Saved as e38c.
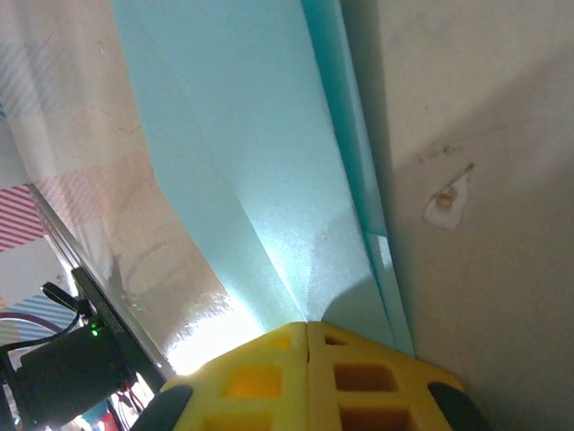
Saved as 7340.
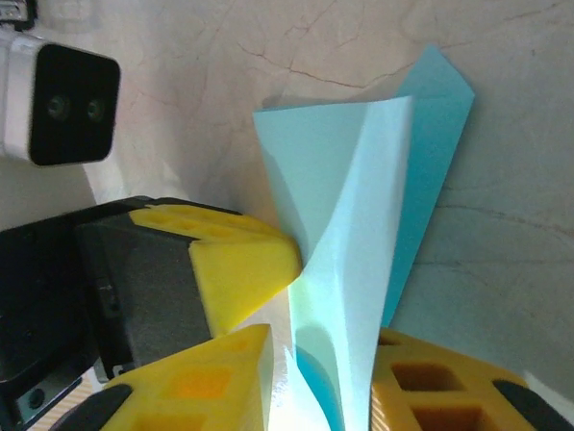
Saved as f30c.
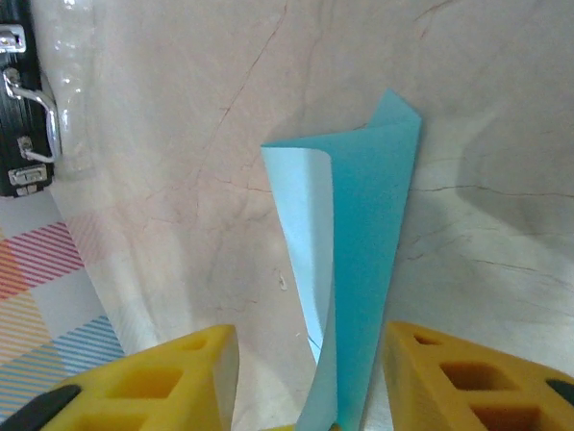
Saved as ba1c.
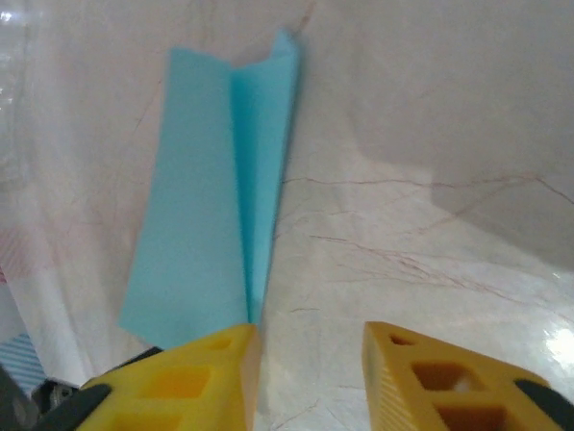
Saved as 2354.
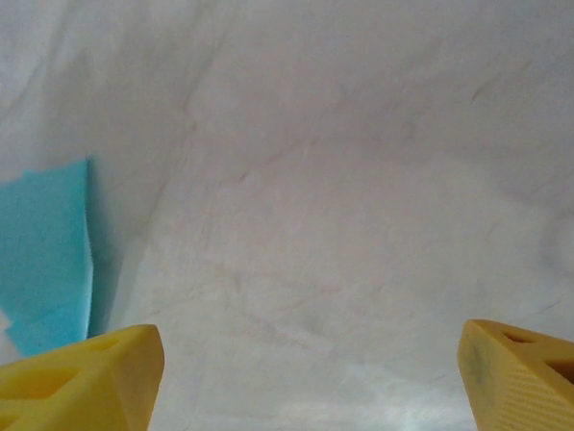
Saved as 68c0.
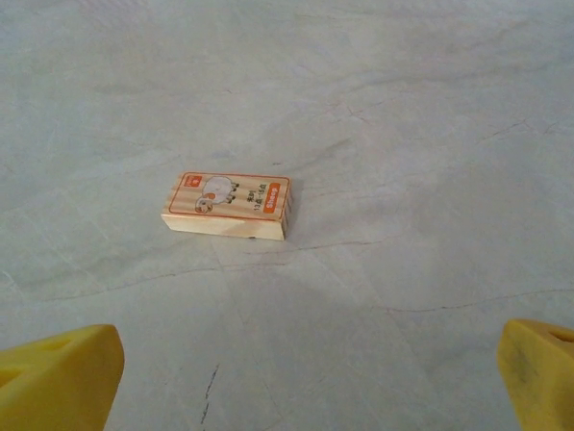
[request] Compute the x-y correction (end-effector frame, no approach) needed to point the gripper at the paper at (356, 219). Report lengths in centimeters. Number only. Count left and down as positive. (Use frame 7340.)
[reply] (-1.4, -1.8)
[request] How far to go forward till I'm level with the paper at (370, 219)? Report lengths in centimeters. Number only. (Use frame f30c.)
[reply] 5.1
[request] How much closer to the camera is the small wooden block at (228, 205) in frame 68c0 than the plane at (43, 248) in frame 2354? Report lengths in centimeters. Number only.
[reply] 10.8
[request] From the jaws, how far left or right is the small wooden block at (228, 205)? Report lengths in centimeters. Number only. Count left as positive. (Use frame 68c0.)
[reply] +3.7
